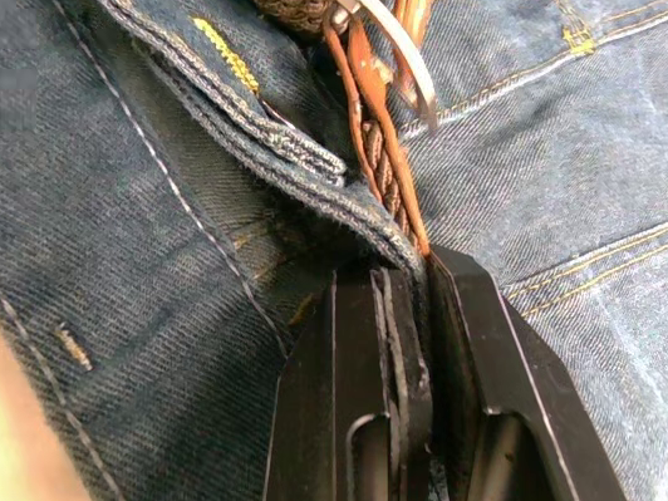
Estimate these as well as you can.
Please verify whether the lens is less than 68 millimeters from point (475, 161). No.
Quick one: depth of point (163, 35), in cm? 8.4
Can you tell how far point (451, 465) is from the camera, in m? 0.068
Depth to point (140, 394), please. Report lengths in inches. 3.2
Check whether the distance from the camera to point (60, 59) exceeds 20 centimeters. No.
